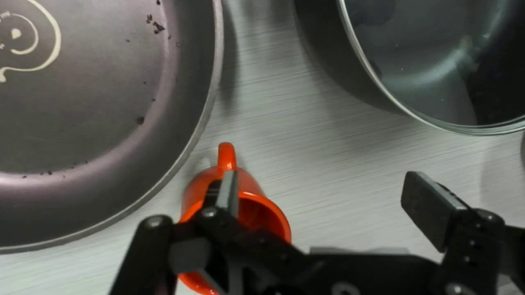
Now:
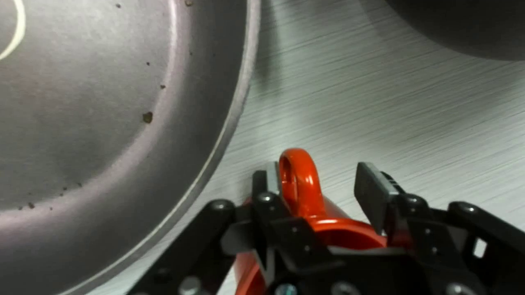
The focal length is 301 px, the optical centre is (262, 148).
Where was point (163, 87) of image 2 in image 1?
[154, 100]
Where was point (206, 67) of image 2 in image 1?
[185, 92]
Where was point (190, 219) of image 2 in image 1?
[163, 195]
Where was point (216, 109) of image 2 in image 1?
[187, 124]
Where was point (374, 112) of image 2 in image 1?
[306, 133]
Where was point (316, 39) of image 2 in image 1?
[268, 77]
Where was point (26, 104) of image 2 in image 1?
[54, 102]
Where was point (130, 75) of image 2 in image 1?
[131, 89]
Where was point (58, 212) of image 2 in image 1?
[69, 180]
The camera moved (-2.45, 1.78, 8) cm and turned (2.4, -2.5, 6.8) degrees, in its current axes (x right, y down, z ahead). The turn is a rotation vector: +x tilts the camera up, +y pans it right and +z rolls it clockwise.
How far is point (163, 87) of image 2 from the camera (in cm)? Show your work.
Same point in image 1: (154, 100)
Lens distortion: small
With the camera's turn undone = (154, 100) rotated by (-2.4, 2.5, -6.8) degrees = (165, 125)
Shift in y = 125 - 87 = 38 px
Pixels from centre = 125 - 148 = -23 px
Depth = (focal length · move down - pixels from centre · move ahead) / shift = (301 · 1.78 - (-23) · 8) / 38 = (535.78 - (-184)) / 38 = 719.78 / 38 = 18.9 cm
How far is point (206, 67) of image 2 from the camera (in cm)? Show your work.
Same point in image 1: (185, 92)
Lens distortion: small
With the camera's turn undone = (185, 92) rotated by (-2.4, 2.5, -6.8) degrees = (194, 114)
Shift in y = 114 - 67 = 47 px
Pixels from centre = 114 - 148 = -34 px
Depth = (focal length · move down - pixels from centre · move ahead) / shift = (301 · 1.78 - (-34) · 8) / 47 = (535.78 - (-272)) / 47 = 807.78 / 47 = 17.2 cm
